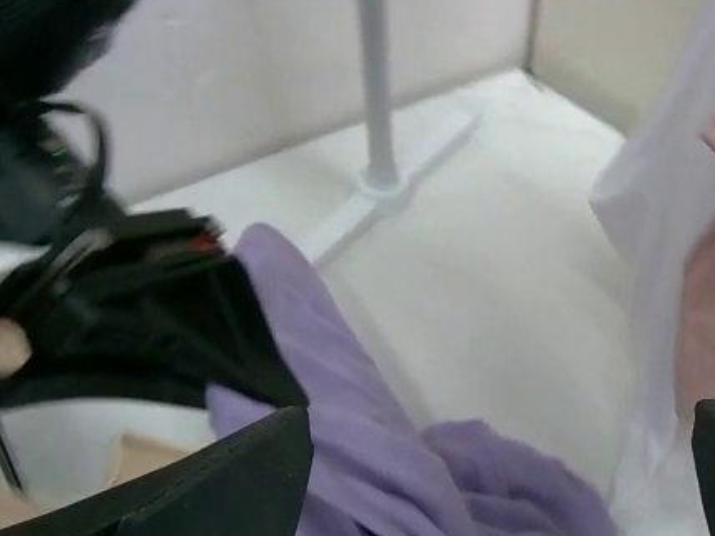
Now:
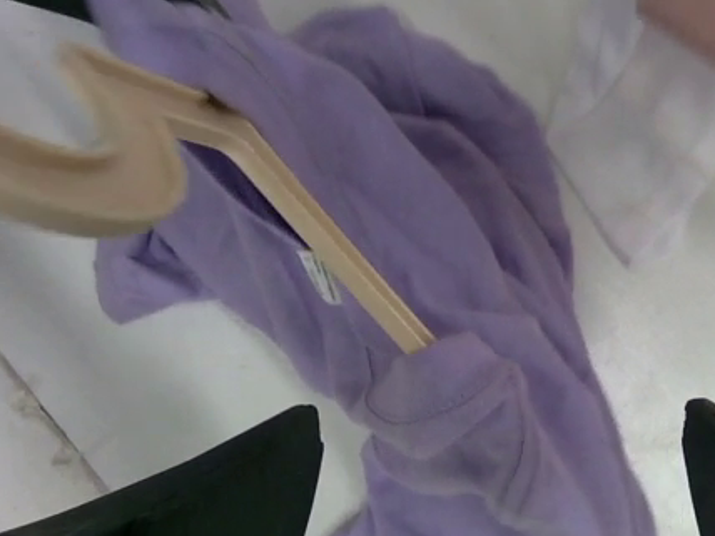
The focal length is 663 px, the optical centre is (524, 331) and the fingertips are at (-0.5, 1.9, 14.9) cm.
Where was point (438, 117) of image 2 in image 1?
[520, 497]
